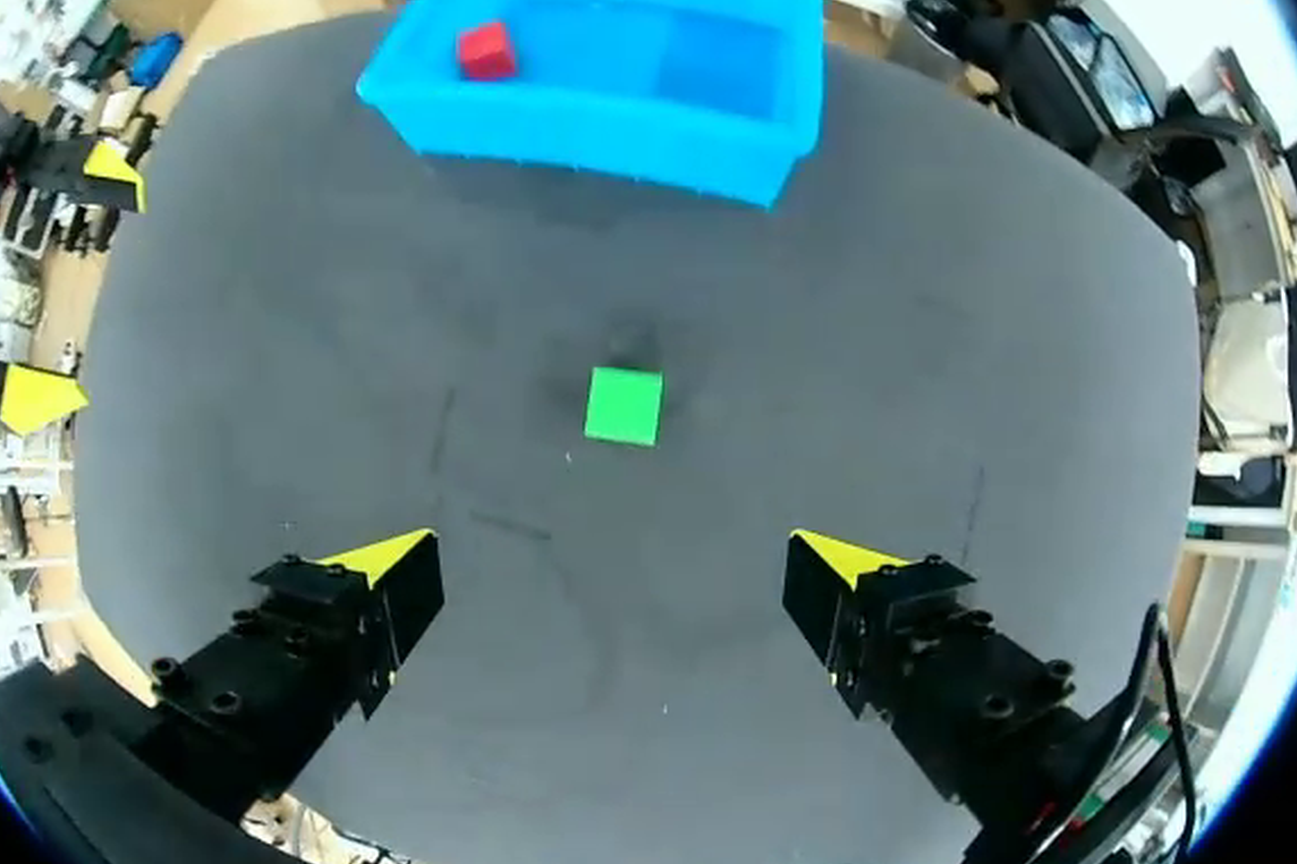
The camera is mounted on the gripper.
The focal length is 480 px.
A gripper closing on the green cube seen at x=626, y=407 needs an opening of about 1.1 in.
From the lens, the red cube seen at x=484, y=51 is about 8.9 in away.
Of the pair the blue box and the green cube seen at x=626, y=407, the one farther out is the blue box.
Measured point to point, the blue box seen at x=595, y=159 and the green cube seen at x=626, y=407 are 5.1 in apart.
